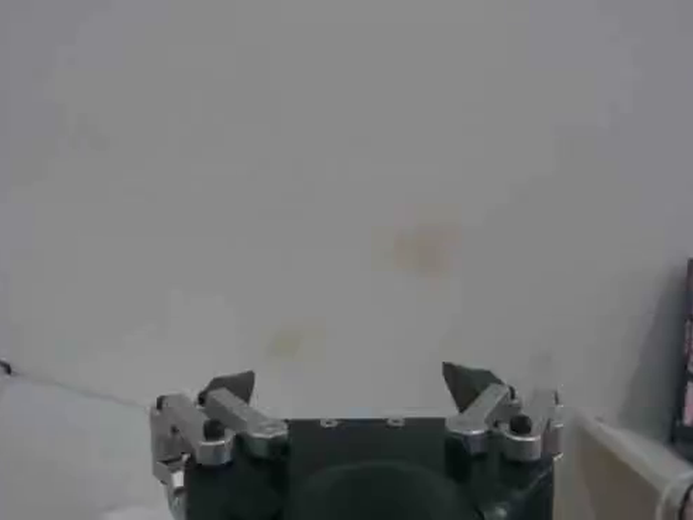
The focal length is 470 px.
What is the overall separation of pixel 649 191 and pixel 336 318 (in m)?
0.433

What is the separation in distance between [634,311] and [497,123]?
0.307 metres

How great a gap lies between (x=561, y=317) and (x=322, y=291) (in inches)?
12.38

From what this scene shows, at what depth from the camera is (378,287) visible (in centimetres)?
60.5

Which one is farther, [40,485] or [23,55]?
[23,55]

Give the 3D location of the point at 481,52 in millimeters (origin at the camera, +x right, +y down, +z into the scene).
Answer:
(165, -252, 579)

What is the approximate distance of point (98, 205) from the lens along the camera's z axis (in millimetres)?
587

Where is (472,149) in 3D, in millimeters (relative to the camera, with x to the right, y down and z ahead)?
(156, -138, 590)

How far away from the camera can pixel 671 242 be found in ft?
2.021

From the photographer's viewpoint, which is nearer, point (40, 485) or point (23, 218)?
point (40, 485)

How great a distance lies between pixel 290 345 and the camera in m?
0.610

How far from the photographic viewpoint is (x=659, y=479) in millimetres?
481

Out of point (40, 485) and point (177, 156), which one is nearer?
point (40, 485)

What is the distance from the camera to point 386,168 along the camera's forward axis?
0.590m

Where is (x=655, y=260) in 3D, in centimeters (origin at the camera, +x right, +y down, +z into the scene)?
(40.2, 0.1, 61.7)

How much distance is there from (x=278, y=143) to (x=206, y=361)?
0.971 ft

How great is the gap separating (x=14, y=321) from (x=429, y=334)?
544 mm

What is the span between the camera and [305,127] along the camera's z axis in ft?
1.912

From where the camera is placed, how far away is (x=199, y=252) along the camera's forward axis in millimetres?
595

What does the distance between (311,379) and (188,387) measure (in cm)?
16.4

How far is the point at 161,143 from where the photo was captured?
58.3 cm
